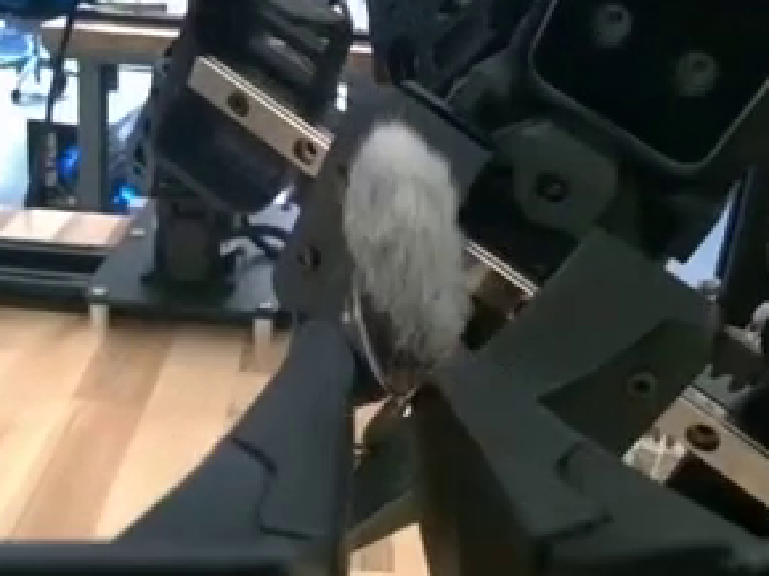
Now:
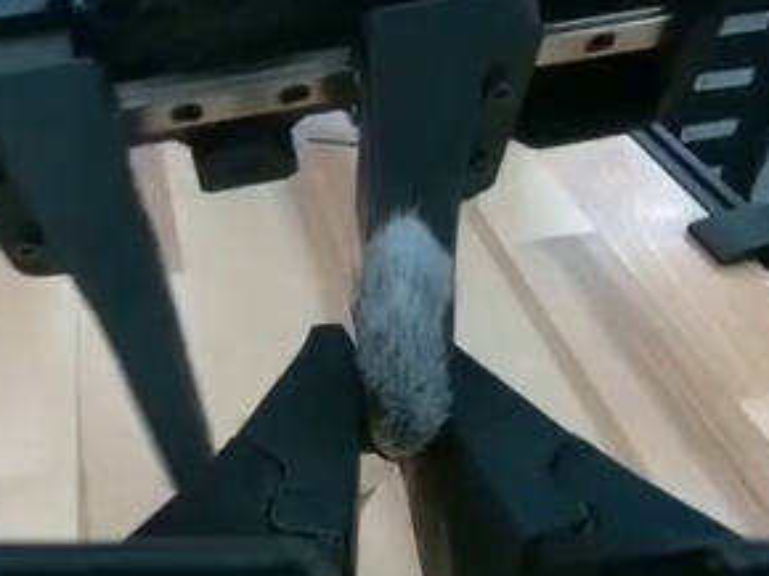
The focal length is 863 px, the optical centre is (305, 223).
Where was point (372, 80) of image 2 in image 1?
moved
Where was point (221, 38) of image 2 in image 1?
moved
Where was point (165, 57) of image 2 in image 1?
moved
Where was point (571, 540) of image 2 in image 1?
on the gripper
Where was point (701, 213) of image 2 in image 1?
out of view
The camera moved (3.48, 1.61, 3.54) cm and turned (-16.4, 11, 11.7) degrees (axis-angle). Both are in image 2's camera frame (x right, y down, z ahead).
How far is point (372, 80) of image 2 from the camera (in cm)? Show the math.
Match in image 1: it moved, so can't triangulate
Estimated depth ≈ 14.4 cm
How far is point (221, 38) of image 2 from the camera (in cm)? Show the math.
Match in image 1: it moved, so can't triangulate
Estimated depth ≈ 15.1 cm
